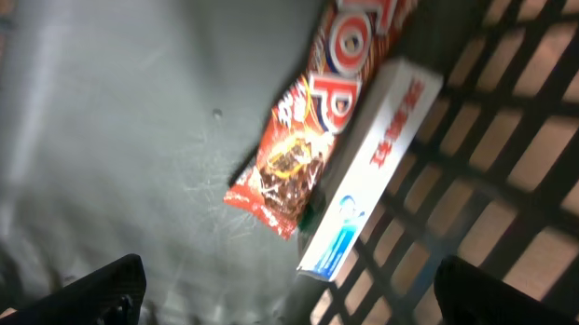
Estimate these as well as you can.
is the long white box near [376, 164] nearer to camera compared to pixel [504, 169]

No

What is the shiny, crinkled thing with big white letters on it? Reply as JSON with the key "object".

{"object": "red packet"}

Hey, which is nearer the camera, pixel [91, 154] or pixel [472, 239]?

pixel [472, 239]

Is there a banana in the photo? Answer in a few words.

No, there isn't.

What's the depth to the red snack packet near [301, 136], in metres? No need to be exact. Number only.

0.19

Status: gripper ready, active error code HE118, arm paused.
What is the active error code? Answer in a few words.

HE118

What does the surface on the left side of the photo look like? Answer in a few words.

Smooth, dull grey

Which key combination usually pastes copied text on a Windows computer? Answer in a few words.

Ctrl+V

